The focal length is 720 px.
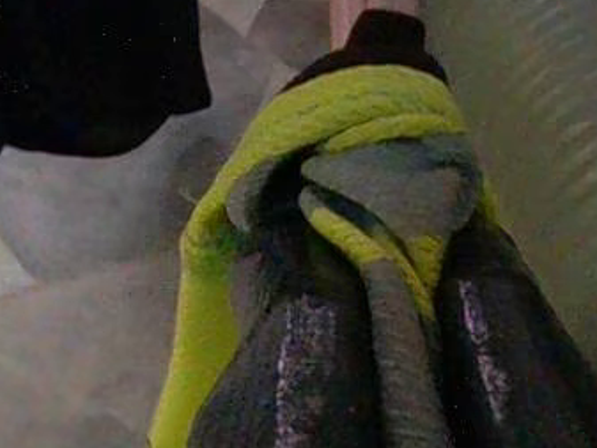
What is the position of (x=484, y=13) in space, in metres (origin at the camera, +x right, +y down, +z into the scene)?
(0.156, -0.177, 0.591)

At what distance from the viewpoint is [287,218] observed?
0.077 m

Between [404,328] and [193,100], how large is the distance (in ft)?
2.901

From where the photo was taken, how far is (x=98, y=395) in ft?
2.637

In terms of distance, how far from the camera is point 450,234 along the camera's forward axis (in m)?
0.077

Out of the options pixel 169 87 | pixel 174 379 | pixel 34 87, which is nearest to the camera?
pixel 174 379

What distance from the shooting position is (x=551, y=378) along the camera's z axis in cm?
6.0

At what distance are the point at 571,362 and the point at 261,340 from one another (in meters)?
0.028

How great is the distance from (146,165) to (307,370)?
0.944 meters

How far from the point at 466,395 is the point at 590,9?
529 mm

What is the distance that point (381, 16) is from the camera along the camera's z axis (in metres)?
0.119

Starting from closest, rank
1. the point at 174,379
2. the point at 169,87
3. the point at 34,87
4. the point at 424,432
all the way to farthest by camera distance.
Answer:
1. the point at 424,432
2. the point at 174,379
3. the point at 34,87
4. the point at 169,87

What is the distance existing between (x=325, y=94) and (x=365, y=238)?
0.020 meters

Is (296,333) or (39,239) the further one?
(39,239)

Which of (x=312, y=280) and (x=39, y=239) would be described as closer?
(x=312, y=280)

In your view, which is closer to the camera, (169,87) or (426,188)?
(426,188)

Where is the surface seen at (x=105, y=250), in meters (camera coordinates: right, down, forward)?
(-0.239, 0.033, 0.902)

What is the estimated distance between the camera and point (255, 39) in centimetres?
112.9

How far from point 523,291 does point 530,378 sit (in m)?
0.010

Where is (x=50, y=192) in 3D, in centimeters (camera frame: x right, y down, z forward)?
(-32.2, -4.2, 94.6)

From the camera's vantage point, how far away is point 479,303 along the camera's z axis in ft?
0.217

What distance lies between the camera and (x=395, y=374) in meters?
0.061

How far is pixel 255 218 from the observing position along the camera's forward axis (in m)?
0.080
